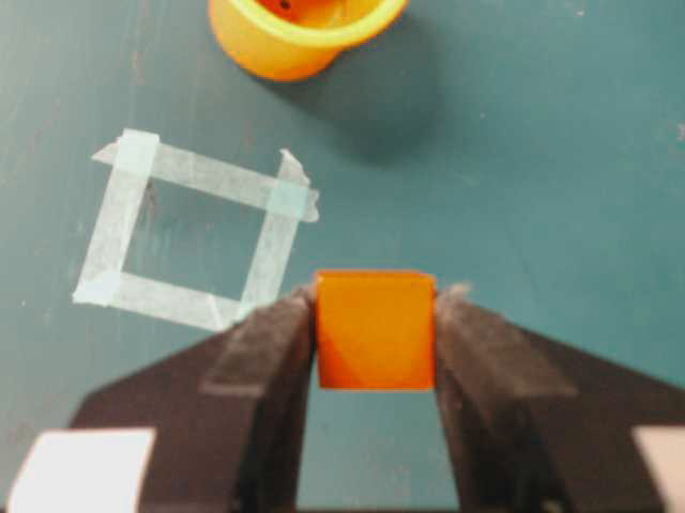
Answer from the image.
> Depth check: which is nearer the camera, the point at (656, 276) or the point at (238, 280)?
The point at (238, 280)
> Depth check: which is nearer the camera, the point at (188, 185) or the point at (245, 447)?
The point at (245, 447)
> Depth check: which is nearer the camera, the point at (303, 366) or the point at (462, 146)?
The point at (303, 366)
